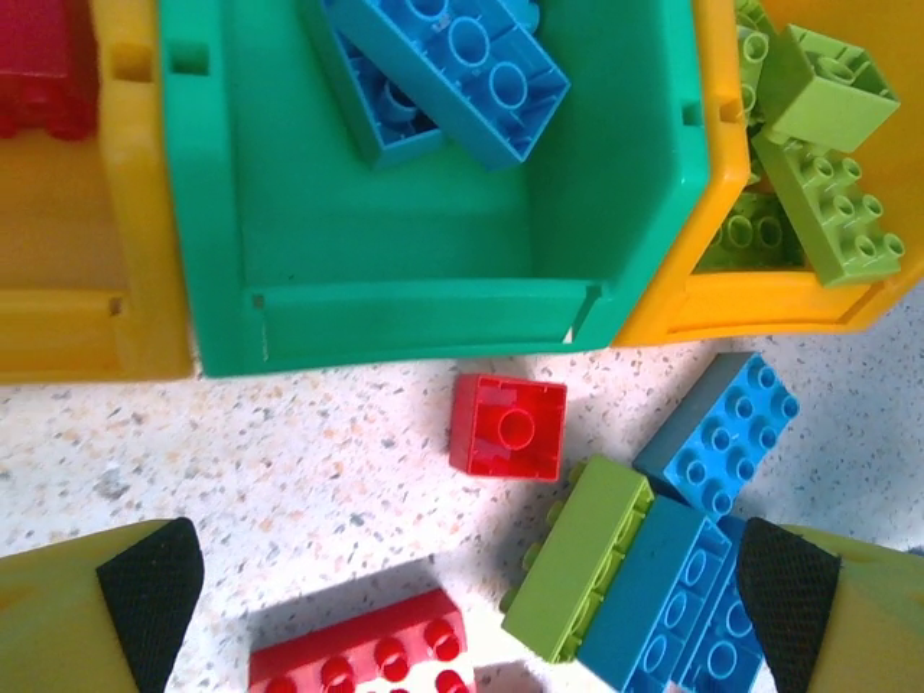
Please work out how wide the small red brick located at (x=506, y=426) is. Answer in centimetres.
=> 3.7 centimetres.
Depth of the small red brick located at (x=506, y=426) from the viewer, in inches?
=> 7.2 inches.
